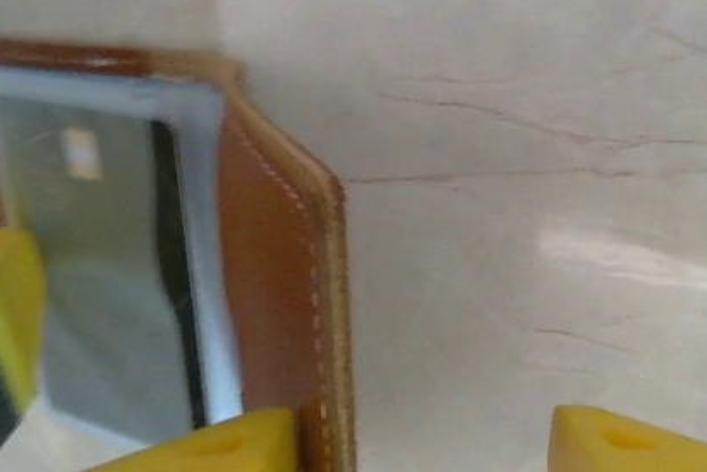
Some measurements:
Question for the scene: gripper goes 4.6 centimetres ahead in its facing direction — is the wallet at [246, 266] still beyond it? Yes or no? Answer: No.
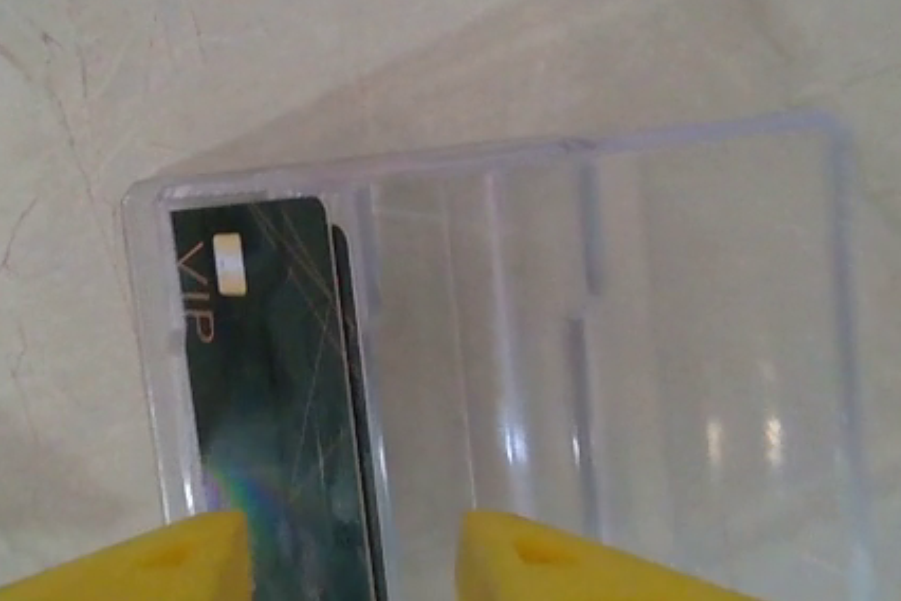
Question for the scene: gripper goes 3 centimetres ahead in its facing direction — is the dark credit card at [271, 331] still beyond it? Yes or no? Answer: Yes.
